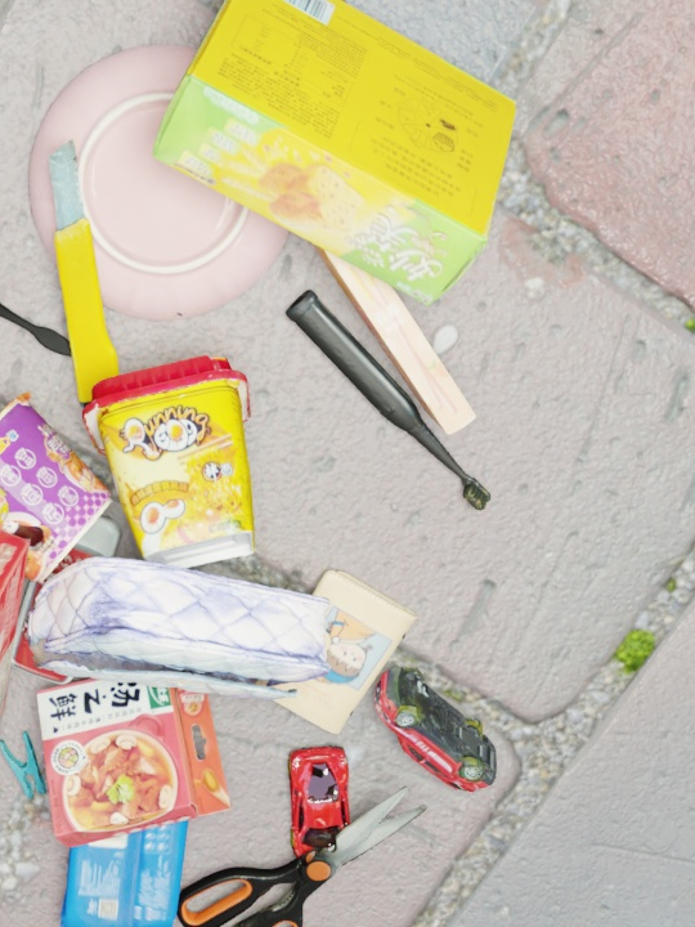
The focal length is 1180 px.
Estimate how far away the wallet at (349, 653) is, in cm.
91.8
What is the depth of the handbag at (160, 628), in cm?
83.0
